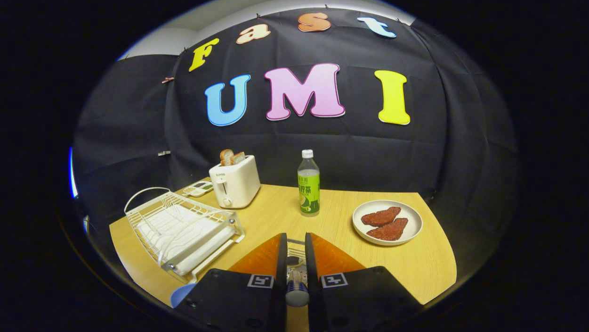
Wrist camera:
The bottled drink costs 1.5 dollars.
Kindly provide the distance between point (x=255, y=237) and the white plate at pixel (x=409, y=231).
Answer:
That's roughly 40.8 centimeters.
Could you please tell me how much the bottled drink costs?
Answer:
1.5 dollars
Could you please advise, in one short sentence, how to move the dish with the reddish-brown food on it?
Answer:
Please hold it by the rim and keep it level so the food doesn't slide off.
Range to the green-labelled bottle at pixel (x=308, y=184)?
Answer:
Somewhere near 40.7 centimeters.
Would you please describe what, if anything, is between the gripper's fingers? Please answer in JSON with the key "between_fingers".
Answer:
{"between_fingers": "a small, shiny, cylindrical object"}
From where this photo was taken, how far away is the white plate at pixel (x=409, y=231)?
Answer:
About 27.6 centimeters.
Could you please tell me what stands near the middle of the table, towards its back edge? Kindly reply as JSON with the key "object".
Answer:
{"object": "bottle with a green label and a white cap"}
